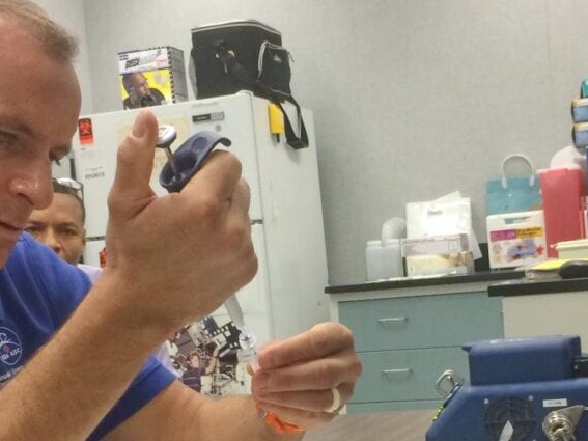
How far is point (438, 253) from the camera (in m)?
3.988
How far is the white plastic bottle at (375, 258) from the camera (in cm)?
411.3
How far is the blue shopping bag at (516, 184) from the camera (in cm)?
412.5
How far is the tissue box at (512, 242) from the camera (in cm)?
396.3
